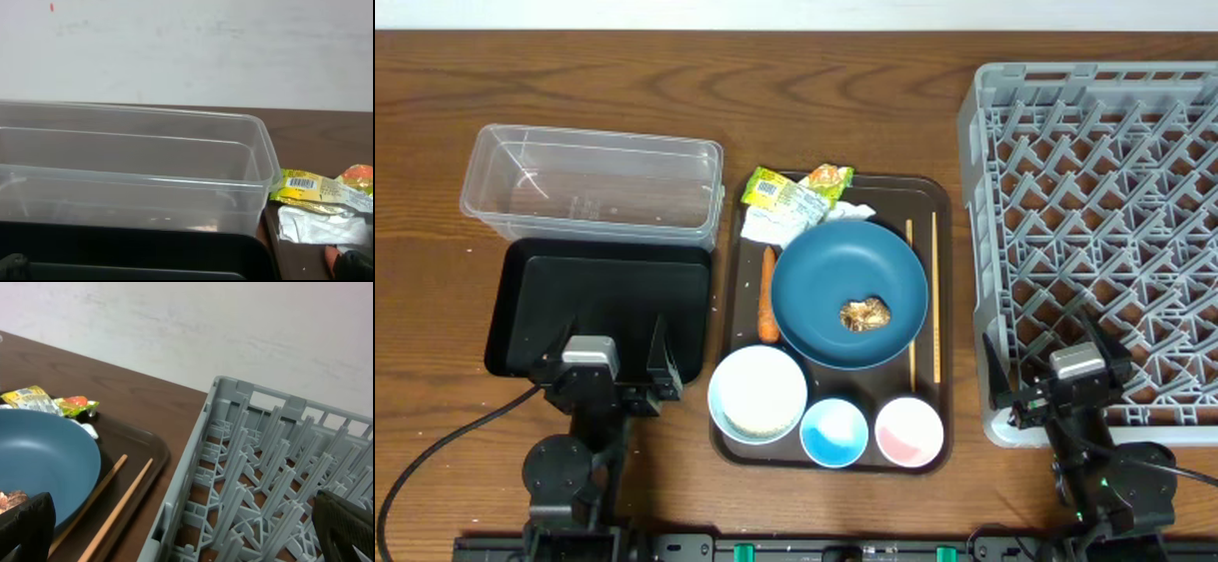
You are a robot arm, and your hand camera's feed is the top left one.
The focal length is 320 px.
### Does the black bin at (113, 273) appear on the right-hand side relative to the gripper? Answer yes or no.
No

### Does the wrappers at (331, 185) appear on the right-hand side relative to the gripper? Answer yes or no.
Yes

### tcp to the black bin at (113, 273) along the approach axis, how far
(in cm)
Still 13.4 cm.

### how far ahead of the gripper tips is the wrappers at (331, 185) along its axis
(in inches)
Approx. 9.2 in.

